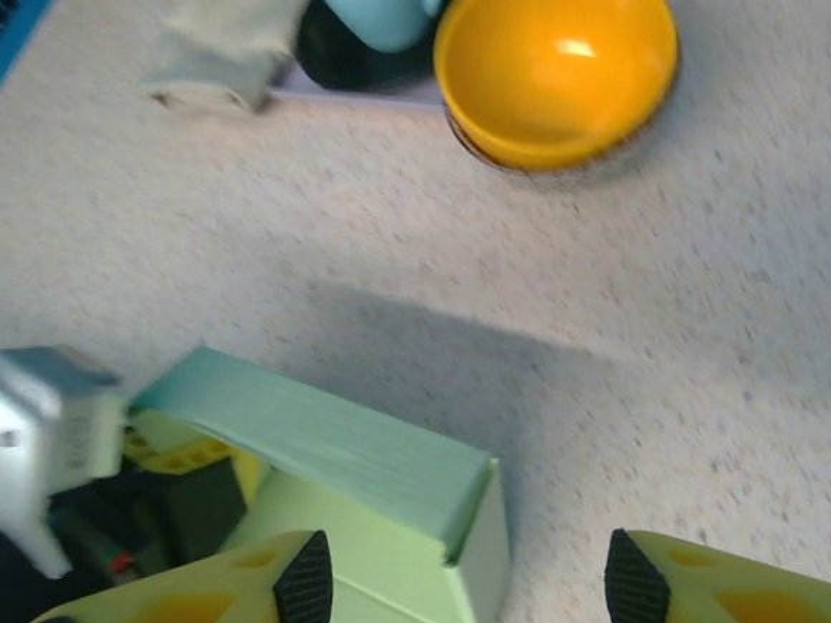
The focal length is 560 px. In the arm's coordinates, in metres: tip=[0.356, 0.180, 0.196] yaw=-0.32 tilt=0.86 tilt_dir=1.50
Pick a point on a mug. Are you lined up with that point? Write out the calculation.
Mug: pixel (387, 25)
Going straight down, the gripper lands at: (582, 561)
Error right in the picture ≈ -0.093 m
Error up in the picture ≈ 0.332 m
Picture right, in the arm's axes = (cos(yaw), sin(yaw)) = (cos(-0.32), sin(-0.32)) = (0.949, -0.315)
Picture up, in the arm's axes = (-sin(yaw), cos(yaw)) = (0.315, 0.949)
Move = error right × picture right + error up × picture up = -0.093 × (0.949, -0.315) + 0.332 × (0.315, 0.949) = (0.016, 0.344) m
Goal = tip + move = (0.356, 0.180) + (0.016, 0.344) = (0.372, 0.524) m
Length of the move = √(0.016² + 0.344²) = 0.344 m
Lined up (within 0.02 m)? 0.344 ≥ 0.02, so no
